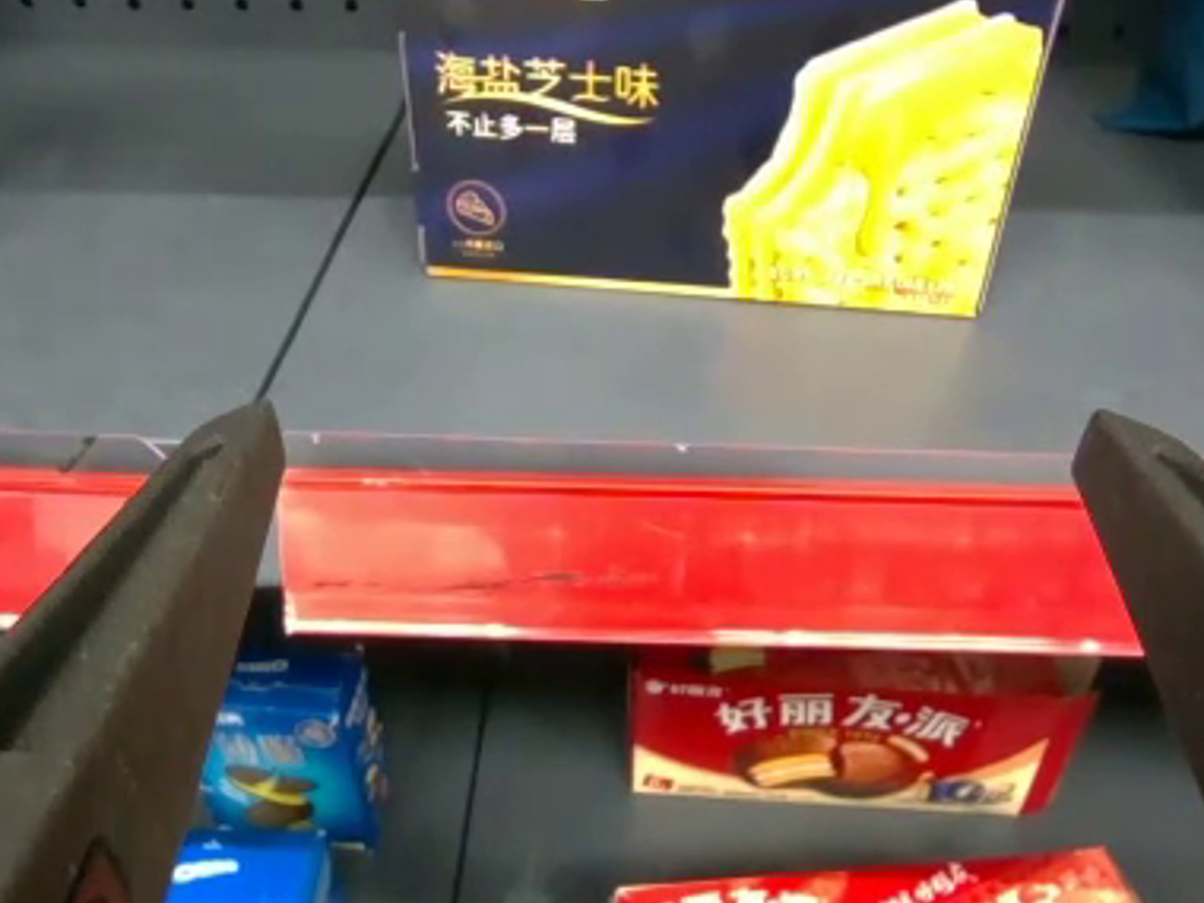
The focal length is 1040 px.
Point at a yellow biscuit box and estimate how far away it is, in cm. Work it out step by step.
Pixel: (727, 77)
Opposite edges: (410, 109), (1031, 109)
Apparent size = 1031 - 410 = 621 px
Actual size ~ 18.4 cm
Depth = focal length * actual size / apparent size = 1040 * 18.4 / 621 = 30.8 cm
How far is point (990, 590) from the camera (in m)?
0.258
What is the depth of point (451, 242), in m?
0.324
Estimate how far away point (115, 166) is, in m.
0.381
